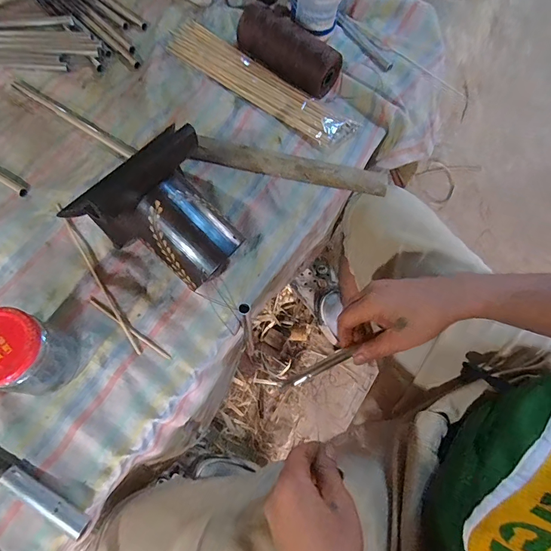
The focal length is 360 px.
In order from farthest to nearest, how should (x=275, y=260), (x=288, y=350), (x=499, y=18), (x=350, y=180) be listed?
(x=499, y=18) > (x=288, y=350) > (x=350, y=180) > (x=275, y=260)

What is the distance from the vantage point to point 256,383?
0.880 meters

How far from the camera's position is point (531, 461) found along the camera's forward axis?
0.902 ft

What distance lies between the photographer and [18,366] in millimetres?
294

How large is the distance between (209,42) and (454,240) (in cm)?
45.9

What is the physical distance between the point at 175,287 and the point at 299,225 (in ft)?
0.559

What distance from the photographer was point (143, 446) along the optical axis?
0.359m

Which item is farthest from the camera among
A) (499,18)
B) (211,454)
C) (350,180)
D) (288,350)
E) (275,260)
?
(499,18)

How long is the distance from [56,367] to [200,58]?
1.491 ft

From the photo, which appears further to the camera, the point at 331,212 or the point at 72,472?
the point at 331,212

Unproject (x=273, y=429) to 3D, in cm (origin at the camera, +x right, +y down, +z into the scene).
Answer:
(-0.5, 36.5, 85.9)

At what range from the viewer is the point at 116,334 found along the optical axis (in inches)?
15.43

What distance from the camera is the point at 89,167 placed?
18.17 inches

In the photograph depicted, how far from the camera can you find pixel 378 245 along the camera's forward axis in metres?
0.506

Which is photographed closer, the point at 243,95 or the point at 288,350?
the point at 243,95

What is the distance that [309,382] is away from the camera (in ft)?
2.956

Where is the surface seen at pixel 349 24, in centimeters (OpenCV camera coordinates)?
(11.8, -39.8, 57.4)

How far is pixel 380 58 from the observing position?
0.558 m

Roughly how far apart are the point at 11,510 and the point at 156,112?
474mm

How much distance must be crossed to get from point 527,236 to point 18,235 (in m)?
1.110

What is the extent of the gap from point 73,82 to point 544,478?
678 millimetres

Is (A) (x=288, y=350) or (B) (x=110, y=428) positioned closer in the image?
(B) (x=110, y=428)

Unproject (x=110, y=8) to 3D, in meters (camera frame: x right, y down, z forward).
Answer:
(-0.252, -0.408, 0.554)
